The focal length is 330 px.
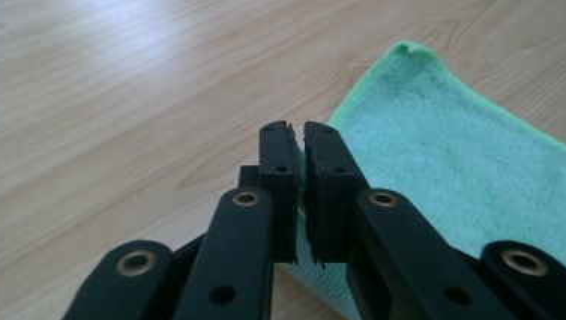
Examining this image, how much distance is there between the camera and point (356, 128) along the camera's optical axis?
0.194 m

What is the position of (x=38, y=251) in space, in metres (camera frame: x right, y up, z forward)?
(-0.109, -0.041, 0.142)

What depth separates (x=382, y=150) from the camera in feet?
0.620

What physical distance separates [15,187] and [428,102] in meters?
0.235

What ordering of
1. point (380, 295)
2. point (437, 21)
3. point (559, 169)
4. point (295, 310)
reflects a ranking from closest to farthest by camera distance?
point (380, 295) < point (295, 310) < point (559, 169) < point (437, 21)

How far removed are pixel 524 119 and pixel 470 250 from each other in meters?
0.112

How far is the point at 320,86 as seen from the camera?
0.212 meters

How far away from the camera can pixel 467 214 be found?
17.5 cm

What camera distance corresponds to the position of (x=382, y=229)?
70 millimetres

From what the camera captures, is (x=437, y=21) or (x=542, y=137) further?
(x=437, y=21)

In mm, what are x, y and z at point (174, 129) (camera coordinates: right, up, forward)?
(-61, 17, 182)

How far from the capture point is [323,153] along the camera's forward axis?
0.098 metres

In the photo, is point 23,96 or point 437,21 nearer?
point 23,96

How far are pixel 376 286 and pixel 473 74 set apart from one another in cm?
21.5

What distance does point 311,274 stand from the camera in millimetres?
140

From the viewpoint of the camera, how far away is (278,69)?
0.216 metres

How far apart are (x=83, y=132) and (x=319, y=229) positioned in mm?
150
